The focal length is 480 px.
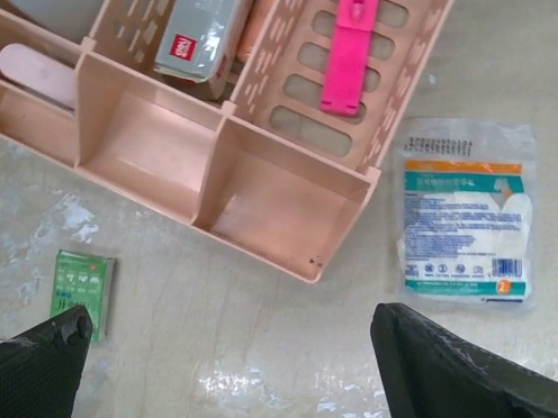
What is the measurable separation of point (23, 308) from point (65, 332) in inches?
9.36

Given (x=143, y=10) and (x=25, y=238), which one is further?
(x=25, y=238)

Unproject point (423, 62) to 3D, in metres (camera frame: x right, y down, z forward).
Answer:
(0.072, -0.073, 0.246)

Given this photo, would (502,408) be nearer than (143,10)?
Yes

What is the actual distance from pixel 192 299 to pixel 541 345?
23.9 cm

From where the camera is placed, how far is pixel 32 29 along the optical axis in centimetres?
25.0

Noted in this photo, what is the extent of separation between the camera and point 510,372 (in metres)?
0.092

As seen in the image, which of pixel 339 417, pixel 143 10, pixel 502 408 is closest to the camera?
pixel 502 408

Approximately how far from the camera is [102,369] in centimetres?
32.5

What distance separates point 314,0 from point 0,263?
0.923 ft

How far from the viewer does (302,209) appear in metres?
0.327

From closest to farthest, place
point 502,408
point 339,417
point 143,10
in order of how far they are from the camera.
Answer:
point 502,408
point 143,10
point 339,417

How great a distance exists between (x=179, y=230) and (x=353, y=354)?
0.478 ft

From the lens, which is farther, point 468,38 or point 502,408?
point 468,38

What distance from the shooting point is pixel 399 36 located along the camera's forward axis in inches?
13.04

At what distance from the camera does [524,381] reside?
3.45 inches

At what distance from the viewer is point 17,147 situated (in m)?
0.333

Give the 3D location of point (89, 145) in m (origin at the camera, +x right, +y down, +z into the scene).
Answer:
(-0.116, -0.038, 0.293)

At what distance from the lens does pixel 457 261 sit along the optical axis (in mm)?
314

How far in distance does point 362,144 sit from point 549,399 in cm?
25.9

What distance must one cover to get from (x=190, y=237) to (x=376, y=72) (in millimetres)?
169

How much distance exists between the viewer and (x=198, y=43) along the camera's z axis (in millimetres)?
276

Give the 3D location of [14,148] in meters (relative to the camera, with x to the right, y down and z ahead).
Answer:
(-0.185, -0.042, 0.333)
